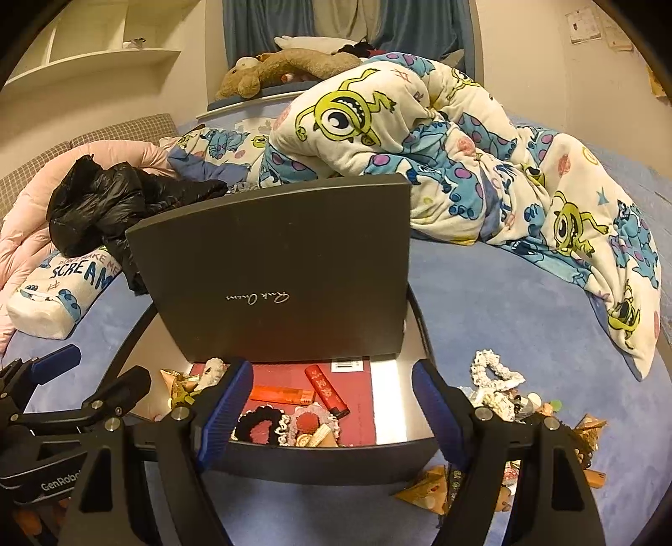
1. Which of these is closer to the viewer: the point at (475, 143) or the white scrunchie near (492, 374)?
The white scrunchie near (492, 374)
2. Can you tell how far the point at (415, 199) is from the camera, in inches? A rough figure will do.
Roughly 22in
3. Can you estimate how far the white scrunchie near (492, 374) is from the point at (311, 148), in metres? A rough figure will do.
Roughly 0.56m
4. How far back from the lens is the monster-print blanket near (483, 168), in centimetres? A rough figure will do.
Roughly 52cm
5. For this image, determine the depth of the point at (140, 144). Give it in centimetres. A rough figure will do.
Roughly 81cm
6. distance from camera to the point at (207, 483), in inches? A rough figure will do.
Roughly 8in
